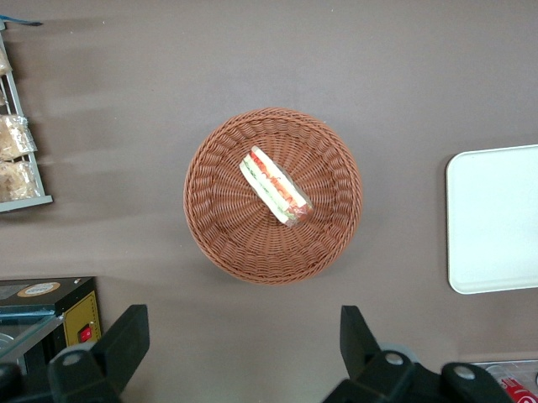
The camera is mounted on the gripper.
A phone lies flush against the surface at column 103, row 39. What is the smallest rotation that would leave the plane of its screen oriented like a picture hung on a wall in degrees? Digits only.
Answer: 90
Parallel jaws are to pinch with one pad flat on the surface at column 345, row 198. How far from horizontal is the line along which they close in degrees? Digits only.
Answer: 29
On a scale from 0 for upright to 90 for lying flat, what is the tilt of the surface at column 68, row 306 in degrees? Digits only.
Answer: 2
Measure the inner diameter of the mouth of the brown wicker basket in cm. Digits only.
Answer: 27.5
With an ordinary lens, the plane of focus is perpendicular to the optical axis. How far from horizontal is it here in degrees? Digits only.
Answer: 8
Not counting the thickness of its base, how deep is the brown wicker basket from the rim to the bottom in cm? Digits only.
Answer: 4.7
